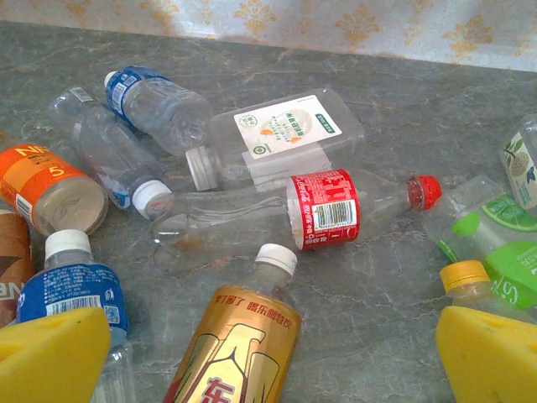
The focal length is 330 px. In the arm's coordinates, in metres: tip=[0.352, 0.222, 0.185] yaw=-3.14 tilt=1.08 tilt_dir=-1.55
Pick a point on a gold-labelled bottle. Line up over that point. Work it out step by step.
Gold-labelled bottle: pixel (247, 336)
Where the gripper would land: (278, 379)
Error right in the image ≈ -0.018 m
Error up in the image ≈ 0.021 m
Image right, in the arm's axes = (cos(yaw), sin(yaw)) = (cos(-3.14), sin(-3.14)) = (-1.000, -0.002)
Image up, in the arm's axes = (-sin(yaw), cos(yaw)) = (0.002, -1.000)
Move = error right · image right + error up · image up = -0.018 · (-1.000, -0.002) + 0.021 · (0.002, -1.000) = (0.018, -0.021) m
Target = tip + move = (0.352, 0.222) + (0.018, -0.021) = (0.370, 0.201) m
Distance to move = √(0.018² + (-0.021)²) = 0.028 m
Lined up already (within 0.02 m)? 0.028 ≥ 0.02, so no
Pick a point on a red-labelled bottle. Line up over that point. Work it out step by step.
Red-labelled bottle: pixel (323, 211)
Where the gripper would land: (278, 379)
Error right in the image ≈ 0.034 m
Error up in the image ≈ 0.112 m
Image right, in the arm's axes = (cos(yaw), sin(yaw)) = (cos(-3.14), sin(-3.14)) = (-1.000, -0.002)
Image up, in the arm's axes = (-sin(yaw), cos(yaw)) = (0.002, -1.000)
Move = error right · image right + error up · image up = 0.034 · (-1.000, -0.002) + 0.112 · (0.002, -1.000) = (-0.034, -0.112) m
Target = tip + move = (0.352, 0.222) + (-0.034, -0.112) = (0.318, 0.110) m
Distance to move = √((-0.034)² + (-0.112)²) = 0.117 m
Lined up already (within 0.02 m)? 0.117 ≥ 0.02, so no
